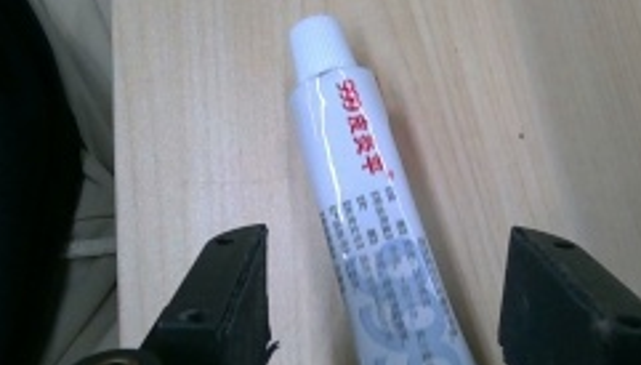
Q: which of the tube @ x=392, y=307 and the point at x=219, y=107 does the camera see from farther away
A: point at x=219, y=107
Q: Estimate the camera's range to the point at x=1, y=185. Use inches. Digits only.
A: 8.8
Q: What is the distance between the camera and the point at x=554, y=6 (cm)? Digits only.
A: 14.5
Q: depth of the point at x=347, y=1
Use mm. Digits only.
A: 157
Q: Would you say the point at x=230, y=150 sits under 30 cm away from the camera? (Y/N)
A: Y.
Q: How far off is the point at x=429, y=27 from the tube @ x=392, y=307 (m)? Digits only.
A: 0.076
